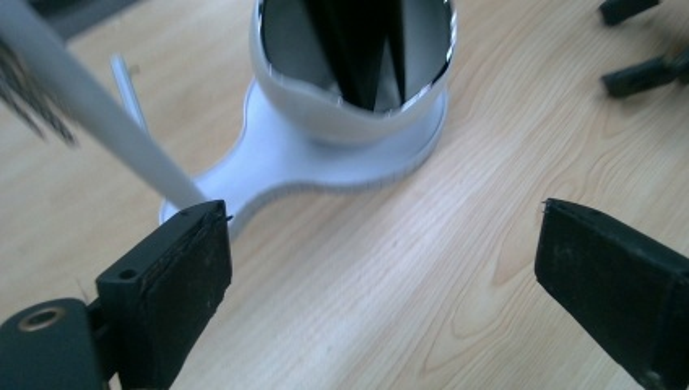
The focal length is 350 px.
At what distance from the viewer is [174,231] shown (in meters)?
0.076

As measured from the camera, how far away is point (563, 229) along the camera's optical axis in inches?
3.35

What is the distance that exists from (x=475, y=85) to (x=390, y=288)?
7.60 inches

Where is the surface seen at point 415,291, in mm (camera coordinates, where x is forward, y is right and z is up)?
(227, 45, -62)

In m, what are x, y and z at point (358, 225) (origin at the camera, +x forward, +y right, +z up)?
(0.253, 0.010, -0.021)

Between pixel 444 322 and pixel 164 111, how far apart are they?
29.1 centimetres

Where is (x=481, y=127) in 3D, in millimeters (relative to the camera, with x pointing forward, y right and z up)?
(284, 110, 55)

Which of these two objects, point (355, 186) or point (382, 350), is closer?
point (382, 350)

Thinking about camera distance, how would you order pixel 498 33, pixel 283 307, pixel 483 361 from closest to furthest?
pixel 483 361, pixel 283 307, pixel 498 33

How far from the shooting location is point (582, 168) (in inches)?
10.24

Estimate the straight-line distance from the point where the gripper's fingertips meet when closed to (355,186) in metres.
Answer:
0.144

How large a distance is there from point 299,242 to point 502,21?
290mm

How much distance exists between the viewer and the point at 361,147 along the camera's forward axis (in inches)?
10.56

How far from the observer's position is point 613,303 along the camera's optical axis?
0.072 meters

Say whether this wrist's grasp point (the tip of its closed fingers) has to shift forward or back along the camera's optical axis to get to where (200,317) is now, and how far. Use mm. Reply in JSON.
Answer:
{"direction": "back", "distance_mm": 34}

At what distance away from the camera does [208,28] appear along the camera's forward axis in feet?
1.211

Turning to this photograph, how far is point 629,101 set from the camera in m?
0.285

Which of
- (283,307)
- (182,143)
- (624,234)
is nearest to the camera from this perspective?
(624,234)

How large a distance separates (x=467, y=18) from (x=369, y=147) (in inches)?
7.45

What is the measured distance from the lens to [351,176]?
0.258 meters

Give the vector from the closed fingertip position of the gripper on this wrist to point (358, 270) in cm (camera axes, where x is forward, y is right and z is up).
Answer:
(12.4, -0.1, -4.3)

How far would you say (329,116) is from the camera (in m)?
0.209

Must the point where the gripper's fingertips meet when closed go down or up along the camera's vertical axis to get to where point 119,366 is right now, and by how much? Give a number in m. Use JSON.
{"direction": "down", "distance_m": 0.023}

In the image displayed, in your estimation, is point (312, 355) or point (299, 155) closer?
point (312, 355)

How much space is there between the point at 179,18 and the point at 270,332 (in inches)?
13.70

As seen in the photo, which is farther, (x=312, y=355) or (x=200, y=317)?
(x=312, y=355)

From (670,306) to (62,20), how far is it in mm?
1804
